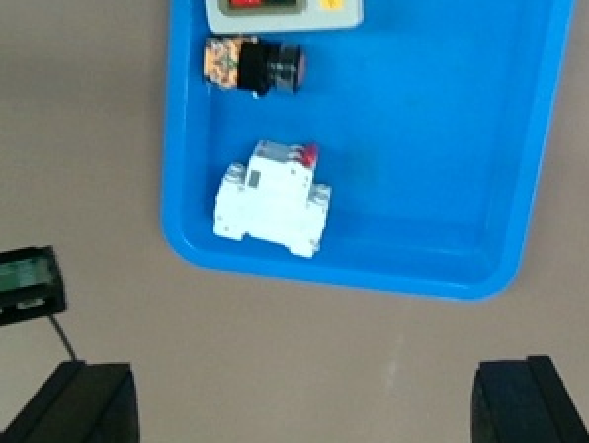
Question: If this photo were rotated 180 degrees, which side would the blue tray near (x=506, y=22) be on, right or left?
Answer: left

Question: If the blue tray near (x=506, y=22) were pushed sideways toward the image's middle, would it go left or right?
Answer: left

